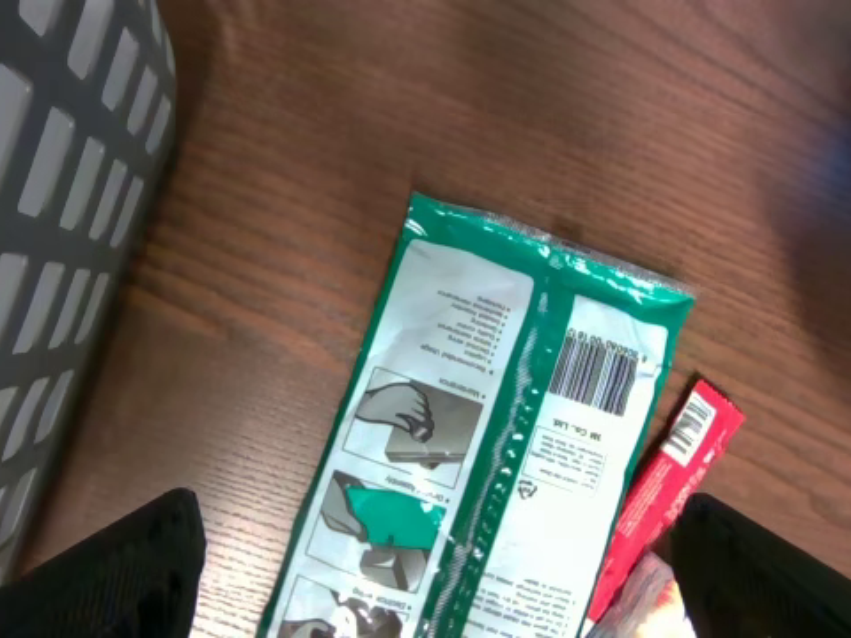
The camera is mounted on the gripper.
### Which direction, right or left, would the green packet seen at x=452, y=529 need to go to end up on the other side of the barcode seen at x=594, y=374 as seen by the camera?
right

### If the barcode slid steadily rightward across the picture while the green packet seen at x=452, y=529 stayed put, would their side-to-side gap shrink at first?
no

